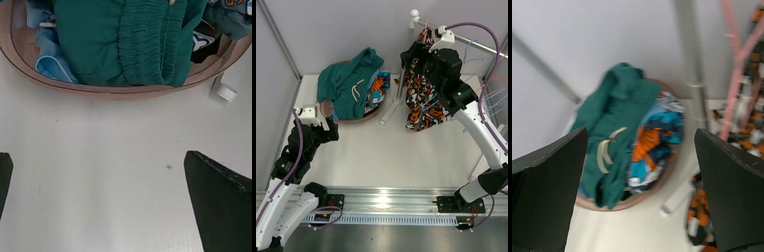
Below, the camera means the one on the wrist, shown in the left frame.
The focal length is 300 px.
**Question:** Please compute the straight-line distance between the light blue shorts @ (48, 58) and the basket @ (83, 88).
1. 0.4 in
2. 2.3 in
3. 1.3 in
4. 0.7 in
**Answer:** 2.

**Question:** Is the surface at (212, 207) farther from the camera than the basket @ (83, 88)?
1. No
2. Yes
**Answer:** 1.

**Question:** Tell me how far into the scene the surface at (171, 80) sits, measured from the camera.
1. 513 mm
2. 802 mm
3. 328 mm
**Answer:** 3.

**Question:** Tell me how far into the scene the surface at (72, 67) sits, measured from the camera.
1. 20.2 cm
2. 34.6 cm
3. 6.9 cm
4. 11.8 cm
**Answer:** 2.

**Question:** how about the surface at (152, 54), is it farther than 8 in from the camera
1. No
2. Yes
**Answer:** 2.

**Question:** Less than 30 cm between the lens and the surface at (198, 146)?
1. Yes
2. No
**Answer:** 2.

